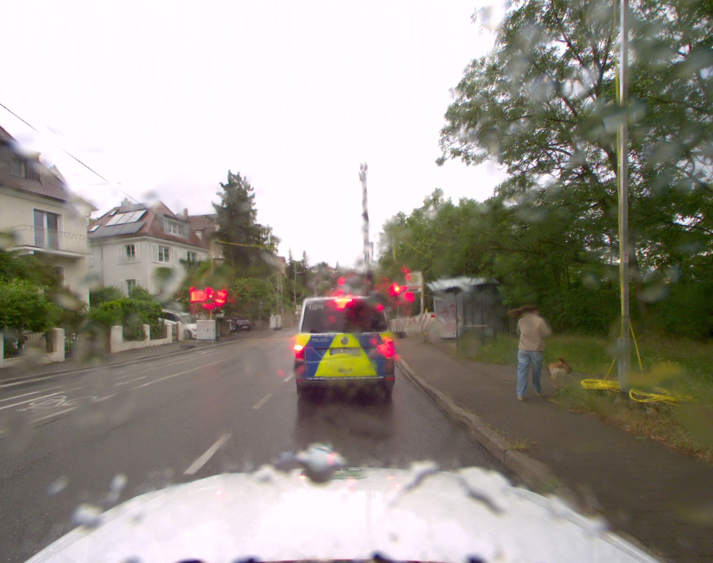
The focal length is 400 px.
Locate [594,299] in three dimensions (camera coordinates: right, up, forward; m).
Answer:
(9.37, -0.78, 16.63)

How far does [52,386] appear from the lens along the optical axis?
8506 millimetres

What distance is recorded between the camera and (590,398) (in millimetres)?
5381

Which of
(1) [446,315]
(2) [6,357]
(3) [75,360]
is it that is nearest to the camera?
(2) [6,357]

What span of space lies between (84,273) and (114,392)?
1932cm

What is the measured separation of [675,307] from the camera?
12.0 meters

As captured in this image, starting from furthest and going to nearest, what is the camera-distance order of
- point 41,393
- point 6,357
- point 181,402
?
point 6,357, point 41,393, point 181,402

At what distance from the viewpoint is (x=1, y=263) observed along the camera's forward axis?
1407cm

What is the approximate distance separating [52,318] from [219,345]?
950 cm

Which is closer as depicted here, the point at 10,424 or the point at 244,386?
the point at 10,424

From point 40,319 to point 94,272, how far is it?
85.0 feet

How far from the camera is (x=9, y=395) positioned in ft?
24.4

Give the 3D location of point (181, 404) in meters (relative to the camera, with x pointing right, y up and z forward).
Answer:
(-3.23, -2.23, 6.97)

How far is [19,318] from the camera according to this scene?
11806mm

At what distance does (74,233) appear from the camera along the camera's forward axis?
75.4ft

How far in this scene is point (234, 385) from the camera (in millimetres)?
8825

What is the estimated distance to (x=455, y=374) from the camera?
31.6ft

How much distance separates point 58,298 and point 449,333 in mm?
19882

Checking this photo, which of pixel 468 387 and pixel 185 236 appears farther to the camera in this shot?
pixel 185 236

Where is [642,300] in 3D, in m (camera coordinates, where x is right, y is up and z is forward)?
(9.01, -0.65, 13.45)

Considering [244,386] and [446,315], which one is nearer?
[244,386]

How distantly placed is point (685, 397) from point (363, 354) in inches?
168

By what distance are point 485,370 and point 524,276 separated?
10.8 meters
